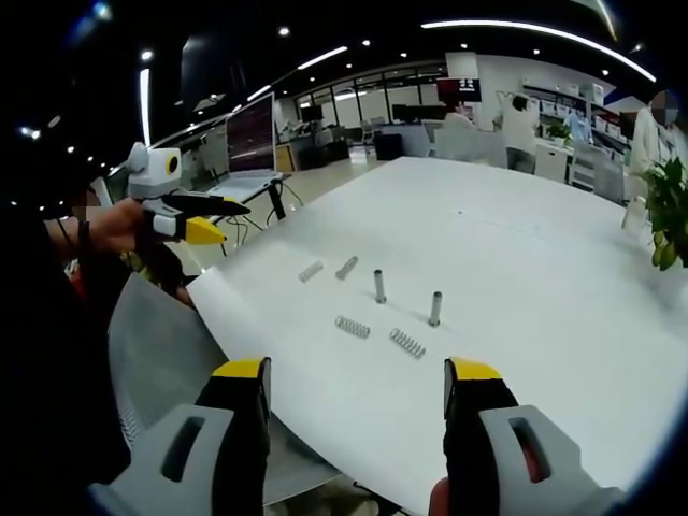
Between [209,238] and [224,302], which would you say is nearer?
[209,238]

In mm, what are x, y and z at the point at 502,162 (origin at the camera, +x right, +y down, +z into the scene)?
(880, -589, 1034)

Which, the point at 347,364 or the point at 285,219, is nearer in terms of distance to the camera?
the point at 347,364

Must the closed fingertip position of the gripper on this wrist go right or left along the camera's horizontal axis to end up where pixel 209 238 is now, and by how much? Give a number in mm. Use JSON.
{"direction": "left", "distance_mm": 155}

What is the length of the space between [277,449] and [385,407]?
143 mm

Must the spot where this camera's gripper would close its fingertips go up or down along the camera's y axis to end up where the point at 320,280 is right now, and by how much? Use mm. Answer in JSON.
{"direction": "up", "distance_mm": 30}

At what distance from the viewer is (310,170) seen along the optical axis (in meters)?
4.73

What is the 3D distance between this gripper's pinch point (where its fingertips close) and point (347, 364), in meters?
0.16

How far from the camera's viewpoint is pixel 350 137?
5053 mm

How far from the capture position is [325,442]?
192 mm

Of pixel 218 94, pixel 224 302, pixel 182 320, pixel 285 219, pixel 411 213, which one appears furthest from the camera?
pixel 218 94

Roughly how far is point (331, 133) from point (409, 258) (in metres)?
5.45

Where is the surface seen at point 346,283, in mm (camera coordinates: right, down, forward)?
(-11, 36, 404)

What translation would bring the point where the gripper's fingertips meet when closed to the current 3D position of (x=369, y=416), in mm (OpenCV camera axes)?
(14, 110, 87)

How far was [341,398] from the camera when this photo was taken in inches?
9.31

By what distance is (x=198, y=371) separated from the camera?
0.29 m

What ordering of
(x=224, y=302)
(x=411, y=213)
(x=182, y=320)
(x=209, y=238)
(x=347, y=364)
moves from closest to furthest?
1. (x=209, y=238)
2. (x=347, y=364)
3. (x=182, y=320)
4. (x=224, y=302)
5. (x=411, y=213)

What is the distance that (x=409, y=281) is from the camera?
0.38m

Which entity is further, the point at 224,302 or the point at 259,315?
the point at 224,302

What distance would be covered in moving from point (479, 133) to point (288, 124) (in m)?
5.19

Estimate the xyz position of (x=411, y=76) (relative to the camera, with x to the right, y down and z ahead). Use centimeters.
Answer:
(150.8, -481.5, 428.9)

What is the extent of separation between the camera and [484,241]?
0.43 meters

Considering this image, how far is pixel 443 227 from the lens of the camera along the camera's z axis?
50.0 cm

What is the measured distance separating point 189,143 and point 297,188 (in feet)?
12.80

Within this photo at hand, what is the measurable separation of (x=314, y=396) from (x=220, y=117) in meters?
6.78

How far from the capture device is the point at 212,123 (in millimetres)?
4349

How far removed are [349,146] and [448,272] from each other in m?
5.50
